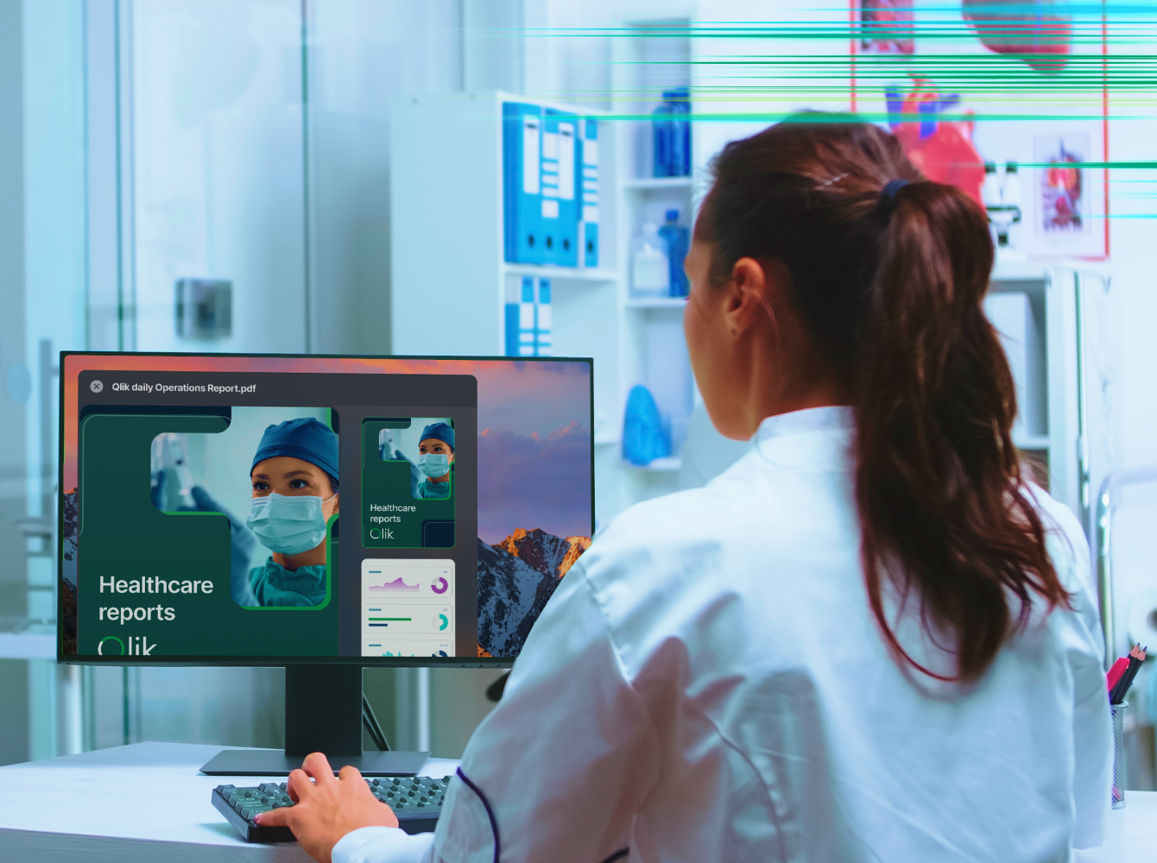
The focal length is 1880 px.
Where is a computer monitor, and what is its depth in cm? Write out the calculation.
Location: (317, 519)
Endpoints: (63, 532), (591, 500)
Span in the image = √((591 − 63)² + (532 − 500)²) = 529 px
Actual span ≈ 54.5 cm
Distance from the camera = focal length × actual span / span in the image = 1880 × 54.5 / 529 = 193.7 cm
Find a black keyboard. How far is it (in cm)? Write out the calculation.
Location: (387, 790)
Endpoints: (218, 809), (445, 797)
Span in the image = √((445 − 218)² + (809 − 797)²) = 227 px
Actual span ≈ 21.2 cm
Distance from the camera = focal length × actual span / span in the image = 1880 × 21.2 / 227 = 175.6 cm
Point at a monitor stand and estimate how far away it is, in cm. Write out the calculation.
Location: (319, 731)
Endpoints: (201, 768), (426, 752)
Span in the image = √((426 − 201)² + (768 − 752)²) = 226 px
Actual span ≈ 23.7 cm
Distance from the camera = focal length × actual span / span in the image = 1880 × 23.7 / 226 = 197.2 cm
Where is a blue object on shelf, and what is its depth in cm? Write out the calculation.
Location: (522, 183)
Endpoints: (521, 103), (523, 262)
Span in the image = √((523 − 521)² + (262 − 103)²) = 159 px
Actual span ≈ 31.4 cm
Distance from the camera = focal length × actual span / span in the image = 1880 × 31.4 / 159 = 371.3 cm
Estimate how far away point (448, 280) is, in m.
3.686
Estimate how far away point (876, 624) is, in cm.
135.8
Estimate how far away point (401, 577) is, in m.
1.936
